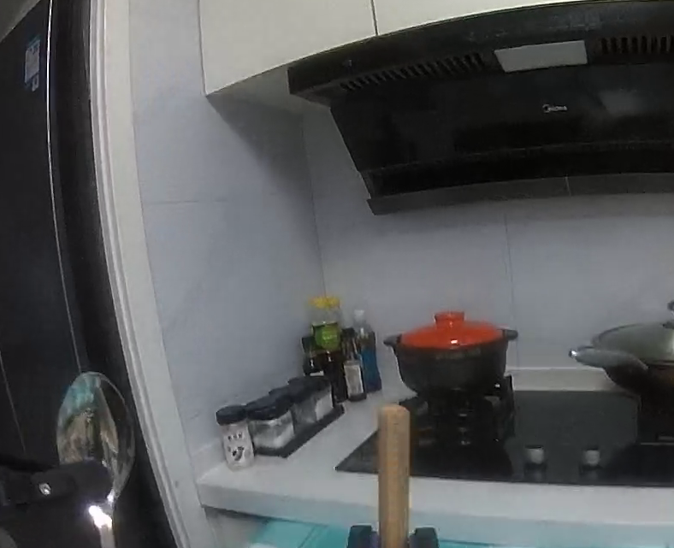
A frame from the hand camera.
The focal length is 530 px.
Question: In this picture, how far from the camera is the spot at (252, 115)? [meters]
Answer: approximately 1.155 m

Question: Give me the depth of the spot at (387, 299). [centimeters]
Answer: approximately 129.5 cm

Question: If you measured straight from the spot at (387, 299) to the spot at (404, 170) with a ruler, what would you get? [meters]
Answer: approximately 0.339 m

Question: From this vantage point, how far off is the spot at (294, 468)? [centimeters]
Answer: approximately 87.0 cm

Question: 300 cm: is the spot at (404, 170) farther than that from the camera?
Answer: no

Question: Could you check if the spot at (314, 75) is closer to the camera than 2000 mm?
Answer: yes

